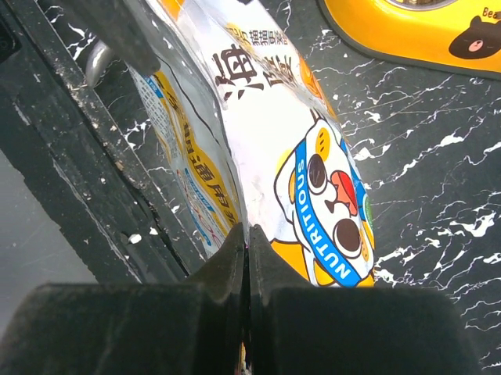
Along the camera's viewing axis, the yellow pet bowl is 32.2cm out.
